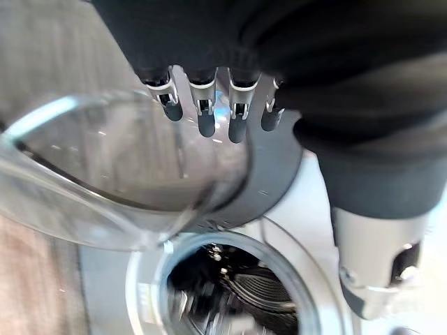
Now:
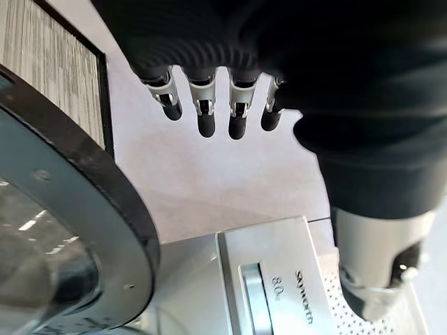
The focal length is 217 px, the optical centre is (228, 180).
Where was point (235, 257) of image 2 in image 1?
hidden
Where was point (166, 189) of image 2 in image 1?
hidden
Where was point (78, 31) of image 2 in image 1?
out of view
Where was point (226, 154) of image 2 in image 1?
hidden
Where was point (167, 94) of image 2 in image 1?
on the gripper
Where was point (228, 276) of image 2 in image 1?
hidden
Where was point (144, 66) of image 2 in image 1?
on the gripper
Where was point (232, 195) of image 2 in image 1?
hidden
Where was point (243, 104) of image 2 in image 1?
on the gripper
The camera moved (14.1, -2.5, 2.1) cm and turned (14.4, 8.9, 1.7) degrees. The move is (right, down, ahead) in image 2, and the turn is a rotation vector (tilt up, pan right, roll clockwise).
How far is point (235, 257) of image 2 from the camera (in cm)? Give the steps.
Match in image 1: hidden, so can't triangulate
Depth ≈ 33.5 cm
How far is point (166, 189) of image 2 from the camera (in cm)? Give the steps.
Match in image 1: hidden, so can't triangulate
Depth ≈ 88.0 cm
